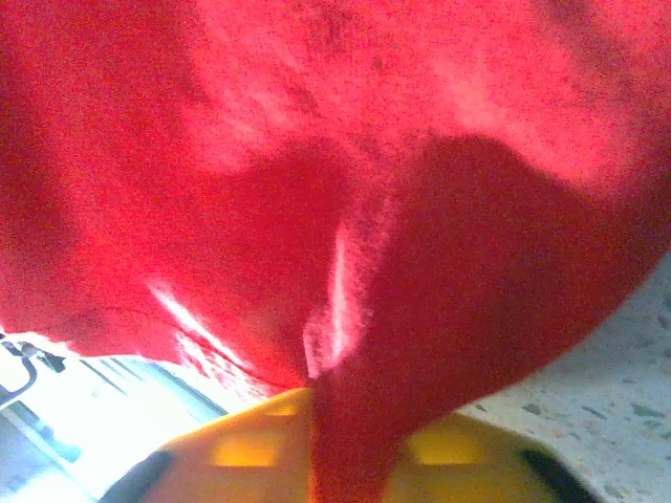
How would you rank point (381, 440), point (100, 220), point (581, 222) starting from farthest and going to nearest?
1. point (100, 220)
2. point (381, 440)
3. point (581, 222)

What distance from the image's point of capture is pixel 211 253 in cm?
8.4

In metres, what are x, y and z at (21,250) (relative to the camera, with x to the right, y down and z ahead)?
(-0.075, -0.001, 0.096)

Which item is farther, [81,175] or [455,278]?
[81,175]

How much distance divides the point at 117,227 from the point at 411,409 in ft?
0.24

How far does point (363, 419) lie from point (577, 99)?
0.07m

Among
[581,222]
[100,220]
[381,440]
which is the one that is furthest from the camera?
[100,220]

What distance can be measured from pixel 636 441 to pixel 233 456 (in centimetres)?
6.8

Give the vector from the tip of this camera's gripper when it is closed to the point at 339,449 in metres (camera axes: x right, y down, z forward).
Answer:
(-0.001, 0.006, -0.008)

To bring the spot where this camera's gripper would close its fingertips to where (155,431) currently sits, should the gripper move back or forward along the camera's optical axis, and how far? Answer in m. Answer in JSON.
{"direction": "forward", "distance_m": 0.181}

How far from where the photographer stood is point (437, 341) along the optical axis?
0.223 feet

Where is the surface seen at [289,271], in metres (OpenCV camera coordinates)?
(-0.009, 0.003, 0.078)

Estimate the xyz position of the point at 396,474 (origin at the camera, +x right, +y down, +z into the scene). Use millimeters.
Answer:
(8, 31, 57)

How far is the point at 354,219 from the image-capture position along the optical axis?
63 mm

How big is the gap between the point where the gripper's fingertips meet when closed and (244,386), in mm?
29

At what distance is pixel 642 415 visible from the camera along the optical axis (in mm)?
65

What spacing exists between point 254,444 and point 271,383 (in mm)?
30

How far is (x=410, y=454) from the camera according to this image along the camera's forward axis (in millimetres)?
63

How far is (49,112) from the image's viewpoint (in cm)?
7.8

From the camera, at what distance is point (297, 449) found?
0.213 feet

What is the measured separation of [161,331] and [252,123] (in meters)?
0.07

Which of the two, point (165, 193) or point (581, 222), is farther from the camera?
point (165, 193)

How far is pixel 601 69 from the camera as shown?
42 millimetres

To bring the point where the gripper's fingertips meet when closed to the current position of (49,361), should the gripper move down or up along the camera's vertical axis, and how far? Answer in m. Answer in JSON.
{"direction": "down", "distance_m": 0.043}

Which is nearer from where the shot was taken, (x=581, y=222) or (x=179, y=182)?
(x=581, y=222)

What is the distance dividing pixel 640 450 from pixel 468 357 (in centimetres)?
3.4

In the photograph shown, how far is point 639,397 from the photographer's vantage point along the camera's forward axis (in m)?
0.06
